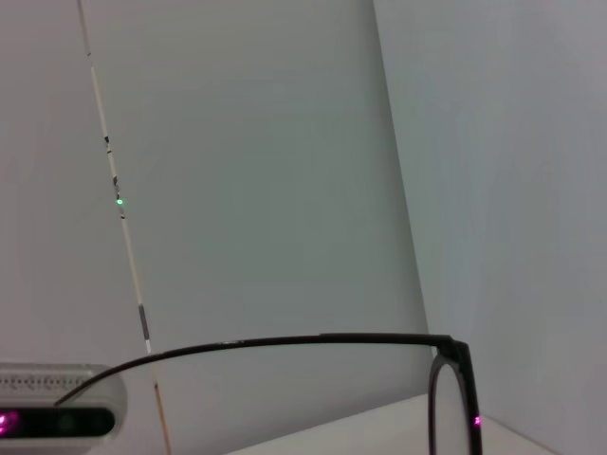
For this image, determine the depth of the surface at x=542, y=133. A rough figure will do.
54 centimeters
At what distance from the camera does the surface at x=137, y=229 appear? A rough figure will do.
71 centimeters
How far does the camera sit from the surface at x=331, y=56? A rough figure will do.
77 centimeters
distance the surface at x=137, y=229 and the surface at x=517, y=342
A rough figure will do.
47 centimeters
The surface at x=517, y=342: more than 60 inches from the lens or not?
no
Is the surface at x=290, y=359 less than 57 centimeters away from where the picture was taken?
no
